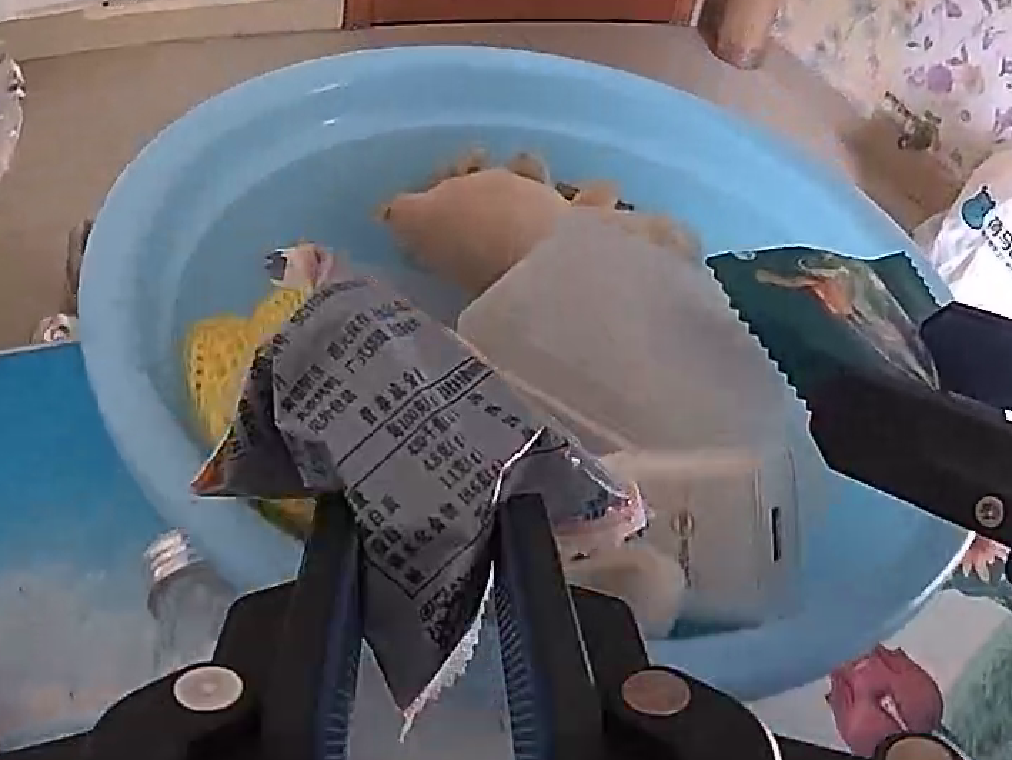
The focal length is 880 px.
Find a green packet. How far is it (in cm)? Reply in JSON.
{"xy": [818, 309], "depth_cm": 15.3}
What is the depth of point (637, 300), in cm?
24.3
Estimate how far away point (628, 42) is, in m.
1.914
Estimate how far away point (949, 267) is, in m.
1.278
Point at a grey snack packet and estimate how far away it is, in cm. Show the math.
Position in the image: (366, 399)
Endpoints: (274, 337), (487, 570)
Size in pixels = sqrt((487 - 274)^2 + (570 - 337)^2) = 316 px
Physical size: about 4.7 cm
Depth = focal length * physical size / size in pixels = 880 * 4.7 / 316 = 13.1 cm
